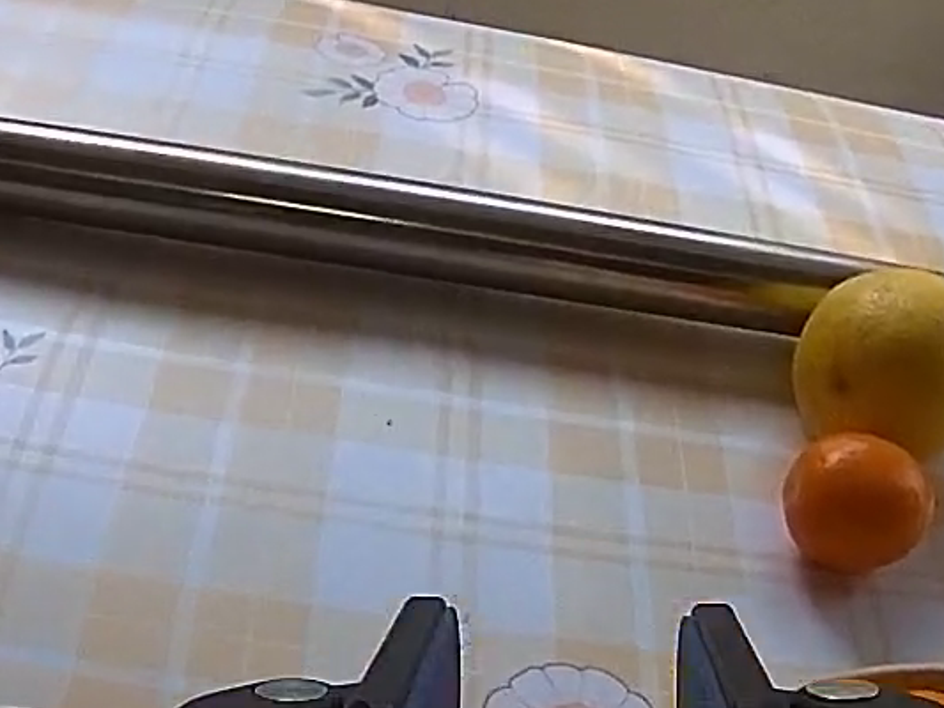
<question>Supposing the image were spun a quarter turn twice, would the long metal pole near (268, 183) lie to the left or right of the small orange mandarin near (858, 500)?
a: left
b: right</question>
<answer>b</answer>
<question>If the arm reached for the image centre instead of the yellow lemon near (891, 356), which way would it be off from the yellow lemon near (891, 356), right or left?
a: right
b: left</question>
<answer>b</answer>
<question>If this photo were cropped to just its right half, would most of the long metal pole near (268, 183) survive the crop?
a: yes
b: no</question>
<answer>b</answer>
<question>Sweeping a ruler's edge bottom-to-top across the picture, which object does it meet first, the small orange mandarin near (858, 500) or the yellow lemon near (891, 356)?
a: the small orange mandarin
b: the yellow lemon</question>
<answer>a</answer>
